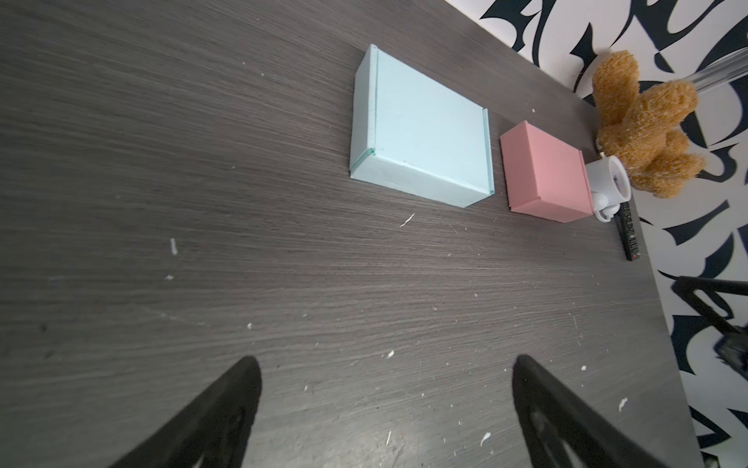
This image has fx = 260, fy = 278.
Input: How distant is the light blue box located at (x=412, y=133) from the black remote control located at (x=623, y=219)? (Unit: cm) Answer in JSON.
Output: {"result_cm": 55.9}
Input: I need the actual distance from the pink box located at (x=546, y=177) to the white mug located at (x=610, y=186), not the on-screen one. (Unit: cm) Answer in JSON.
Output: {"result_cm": 24.4}
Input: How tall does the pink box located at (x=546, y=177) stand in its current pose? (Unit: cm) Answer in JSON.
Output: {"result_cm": 4.6}
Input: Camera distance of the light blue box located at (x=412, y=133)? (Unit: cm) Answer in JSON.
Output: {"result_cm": 24.2}
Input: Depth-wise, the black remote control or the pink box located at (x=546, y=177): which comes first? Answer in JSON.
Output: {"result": "pink box"}
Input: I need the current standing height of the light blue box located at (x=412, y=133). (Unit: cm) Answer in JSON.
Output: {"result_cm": 4.6}
